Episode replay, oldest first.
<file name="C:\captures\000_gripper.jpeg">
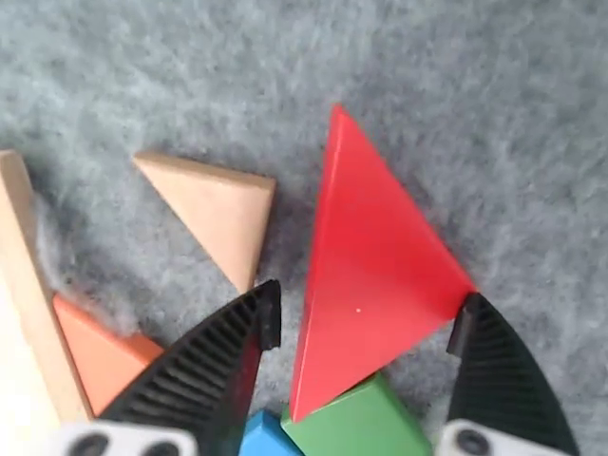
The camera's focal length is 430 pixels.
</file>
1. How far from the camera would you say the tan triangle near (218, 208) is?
10.6 cm
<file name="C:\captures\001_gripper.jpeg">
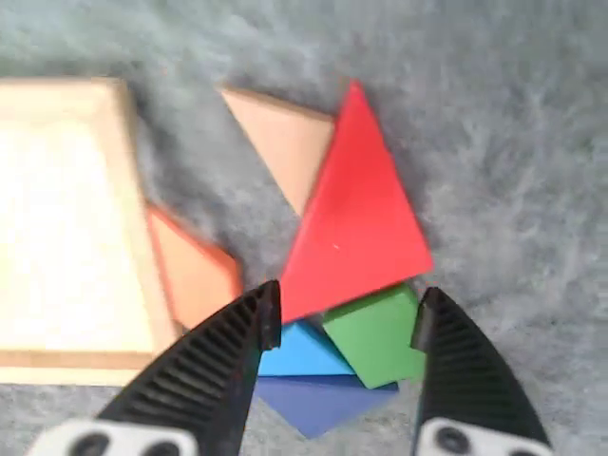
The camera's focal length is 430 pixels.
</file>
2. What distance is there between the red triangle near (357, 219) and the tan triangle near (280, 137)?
3.6 cm
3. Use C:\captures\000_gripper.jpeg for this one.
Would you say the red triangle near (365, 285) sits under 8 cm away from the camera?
no
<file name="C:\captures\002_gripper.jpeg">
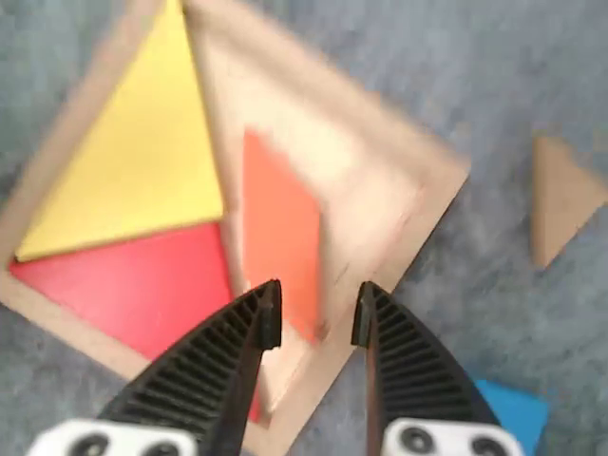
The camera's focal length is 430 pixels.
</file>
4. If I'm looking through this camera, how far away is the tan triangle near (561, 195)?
15.0 cm
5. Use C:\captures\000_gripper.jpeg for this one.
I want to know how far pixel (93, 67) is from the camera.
10.2 cm
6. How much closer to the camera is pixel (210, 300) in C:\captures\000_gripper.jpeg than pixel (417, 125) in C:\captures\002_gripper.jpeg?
2.7 cm
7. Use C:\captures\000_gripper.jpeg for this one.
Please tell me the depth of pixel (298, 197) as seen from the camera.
11.3 cm
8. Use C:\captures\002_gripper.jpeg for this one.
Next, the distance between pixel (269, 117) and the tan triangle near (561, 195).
10.5 cm
